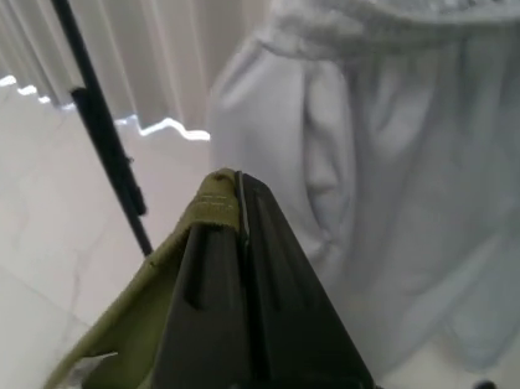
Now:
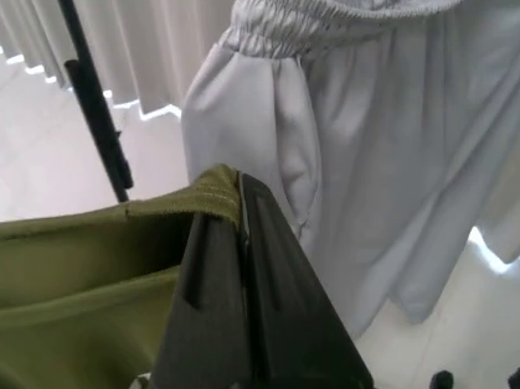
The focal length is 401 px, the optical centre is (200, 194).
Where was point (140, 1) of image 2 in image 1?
[133, 15]
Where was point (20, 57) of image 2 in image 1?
[11, 79]
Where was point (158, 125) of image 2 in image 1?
[158, 140]
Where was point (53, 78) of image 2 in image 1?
[46, 98]
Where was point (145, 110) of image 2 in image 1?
[144, 125]
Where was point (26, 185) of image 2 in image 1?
[27, 212]
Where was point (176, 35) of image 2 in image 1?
[173, 47]
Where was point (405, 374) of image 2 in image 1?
[444, 386]
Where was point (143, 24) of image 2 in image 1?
[137, 38]
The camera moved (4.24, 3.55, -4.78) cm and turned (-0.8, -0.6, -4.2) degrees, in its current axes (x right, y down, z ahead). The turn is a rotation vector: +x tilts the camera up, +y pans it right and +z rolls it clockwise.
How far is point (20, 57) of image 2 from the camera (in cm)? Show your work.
In image 1: (11, 79)
Lens distortion: small
Without the rotation = (11, 79) rotated by (0.8, 0.6, 4.2) degrees = (24, 60)
Parallax in x = 24 − 20 = 4 px, too small to triangulate
Depth by eye ≈ 222.0 cm
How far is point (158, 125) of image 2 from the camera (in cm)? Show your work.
In image 1: (158, 140)
Lens distortion: small
Without the rotation = (158, 140) rotated by (0.8, 0.6, 4.2) degrees = (166, 132)
Parallax in x = 166 − 158 = 8 px, too small to triangulate
Depth by eye ≈ 170.7 cm
